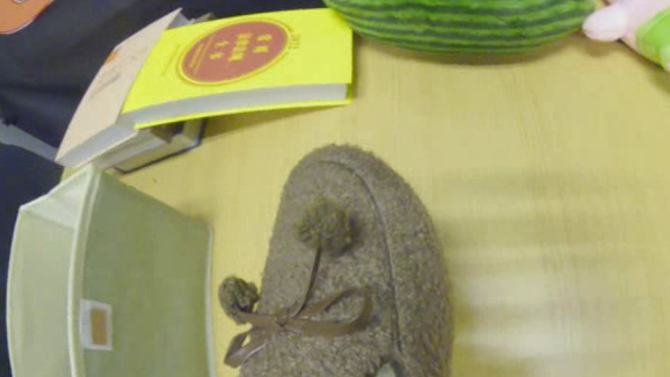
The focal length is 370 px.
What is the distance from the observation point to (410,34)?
36.8 centimetres

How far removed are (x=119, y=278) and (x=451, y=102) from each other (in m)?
0.367

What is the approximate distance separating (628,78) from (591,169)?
0.173 metres

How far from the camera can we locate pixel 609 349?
0.634ft

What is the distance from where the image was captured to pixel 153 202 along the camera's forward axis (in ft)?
1.095

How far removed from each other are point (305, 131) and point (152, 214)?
7.51 inches

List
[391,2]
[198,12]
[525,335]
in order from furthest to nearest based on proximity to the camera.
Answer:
[198,12] > [391,2] > [525,335]

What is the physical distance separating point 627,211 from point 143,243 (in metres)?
0.429

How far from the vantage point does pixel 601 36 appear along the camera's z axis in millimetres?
297

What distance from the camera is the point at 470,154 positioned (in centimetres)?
32.7

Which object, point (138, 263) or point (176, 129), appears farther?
point (176, 129)

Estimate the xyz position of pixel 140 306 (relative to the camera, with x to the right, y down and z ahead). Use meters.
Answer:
(-0.181, 0.106, 0.285)

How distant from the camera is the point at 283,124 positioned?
43.5 cm

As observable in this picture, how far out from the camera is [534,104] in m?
0.333

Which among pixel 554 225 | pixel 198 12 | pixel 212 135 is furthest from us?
pixel 198 12

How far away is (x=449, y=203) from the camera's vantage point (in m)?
0.308

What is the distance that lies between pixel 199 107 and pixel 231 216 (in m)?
0.149

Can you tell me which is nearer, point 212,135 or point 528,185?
point 528,185

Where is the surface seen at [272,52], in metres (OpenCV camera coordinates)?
(-0.082, -0.187, 0.416)

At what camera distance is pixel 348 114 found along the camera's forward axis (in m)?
0.407

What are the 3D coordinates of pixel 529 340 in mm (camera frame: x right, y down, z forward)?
(139, 125, 223)

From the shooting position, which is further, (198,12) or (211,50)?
(198,12)

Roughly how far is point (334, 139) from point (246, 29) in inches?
9.17
